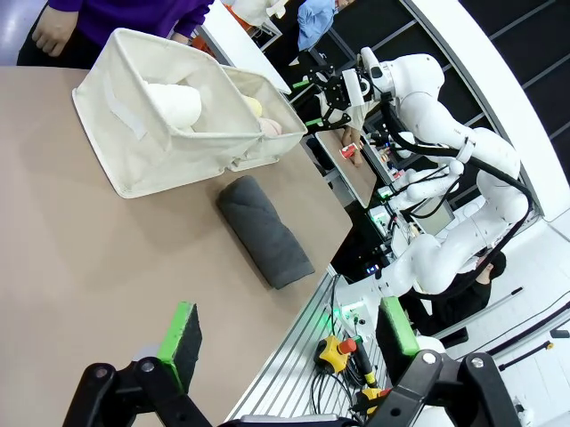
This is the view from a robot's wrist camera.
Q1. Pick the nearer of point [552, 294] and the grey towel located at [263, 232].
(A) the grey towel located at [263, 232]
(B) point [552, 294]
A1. A

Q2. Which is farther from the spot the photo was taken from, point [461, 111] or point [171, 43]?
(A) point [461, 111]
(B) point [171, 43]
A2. A

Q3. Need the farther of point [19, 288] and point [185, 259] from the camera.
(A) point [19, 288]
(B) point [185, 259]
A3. B

